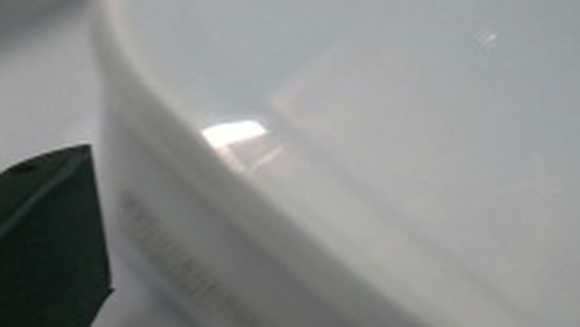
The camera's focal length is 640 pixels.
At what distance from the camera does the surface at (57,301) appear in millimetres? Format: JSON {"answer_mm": 89}
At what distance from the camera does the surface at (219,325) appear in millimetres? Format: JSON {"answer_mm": 137}
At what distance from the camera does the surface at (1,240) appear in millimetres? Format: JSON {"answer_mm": 76}
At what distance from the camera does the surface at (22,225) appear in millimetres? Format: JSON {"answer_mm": 80}
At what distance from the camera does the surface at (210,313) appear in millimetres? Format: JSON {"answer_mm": 136}
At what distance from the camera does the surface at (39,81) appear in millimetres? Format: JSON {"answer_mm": 165}
